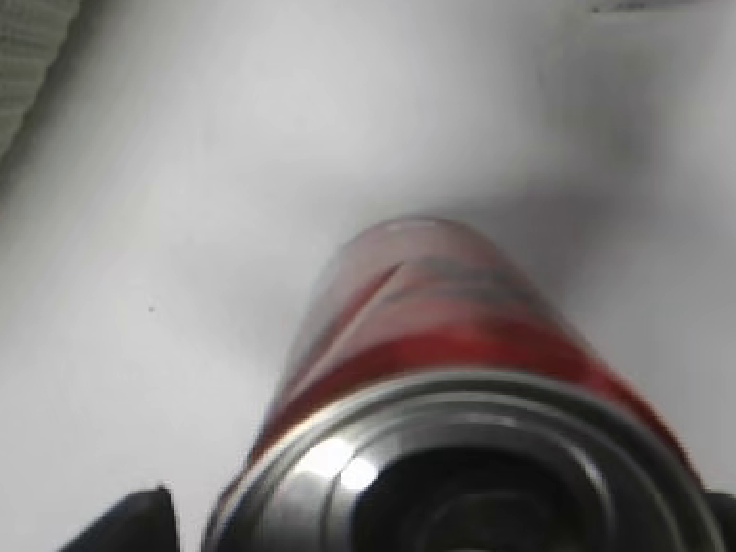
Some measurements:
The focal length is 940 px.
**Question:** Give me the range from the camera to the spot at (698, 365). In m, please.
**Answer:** It's roughly 0.238 metres from the lens.

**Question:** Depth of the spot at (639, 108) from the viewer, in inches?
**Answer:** It's about 9.0 inches away.

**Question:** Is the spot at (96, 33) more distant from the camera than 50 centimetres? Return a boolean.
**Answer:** false

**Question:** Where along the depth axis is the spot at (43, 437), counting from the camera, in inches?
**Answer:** Roughly 9.7 inches from the viewpoint.

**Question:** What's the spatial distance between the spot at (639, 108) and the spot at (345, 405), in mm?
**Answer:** Somewhere around 162 millimetres.

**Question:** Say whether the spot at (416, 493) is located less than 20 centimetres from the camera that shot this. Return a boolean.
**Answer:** true

